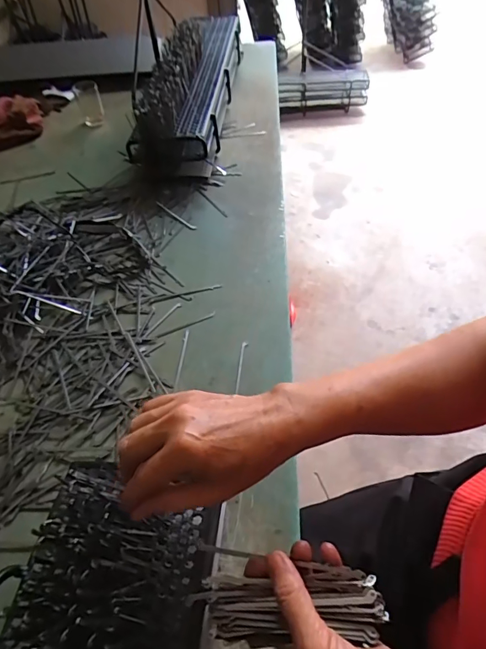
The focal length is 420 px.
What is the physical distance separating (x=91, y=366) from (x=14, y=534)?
0.207 meters

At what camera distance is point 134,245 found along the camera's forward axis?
71.2 centimetres

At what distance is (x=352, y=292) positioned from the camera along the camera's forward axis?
1.454 meters

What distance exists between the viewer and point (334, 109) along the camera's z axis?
227.2 cm

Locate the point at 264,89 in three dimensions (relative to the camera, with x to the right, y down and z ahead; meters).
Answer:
(0.054, -0.586, 1.067)

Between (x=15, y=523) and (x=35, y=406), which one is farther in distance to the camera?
(x=35, y=406)

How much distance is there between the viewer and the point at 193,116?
0.837 metres

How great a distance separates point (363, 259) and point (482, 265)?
0.414m

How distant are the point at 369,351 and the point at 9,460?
3.447 ft

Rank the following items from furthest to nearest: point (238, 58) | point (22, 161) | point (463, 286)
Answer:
1. point (463, 286)
2. point (238, 58)
3. point (22, 161)

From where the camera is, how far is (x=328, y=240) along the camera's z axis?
1640 mm

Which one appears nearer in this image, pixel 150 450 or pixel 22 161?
pixel 150 450

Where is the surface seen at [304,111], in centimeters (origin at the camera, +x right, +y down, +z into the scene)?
(32.5, -112.7, 226.6)

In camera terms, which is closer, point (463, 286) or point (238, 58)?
point (238, 58)

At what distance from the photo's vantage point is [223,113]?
1004mm

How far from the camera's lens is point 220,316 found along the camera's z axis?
61.1 centimetres

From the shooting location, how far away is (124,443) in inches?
11.57

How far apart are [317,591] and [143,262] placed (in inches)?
21.10

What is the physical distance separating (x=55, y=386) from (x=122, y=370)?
8.7 centimetres

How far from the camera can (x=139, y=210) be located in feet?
2.563

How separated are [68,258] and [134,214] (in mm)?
161

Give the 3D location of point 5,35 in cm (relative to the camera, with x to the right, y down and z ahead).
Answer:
(-93.0, -113.1, 169.6)

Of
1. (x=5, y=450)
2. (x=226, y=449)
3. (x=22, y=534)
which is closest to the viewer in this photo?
(x=226, y=449)
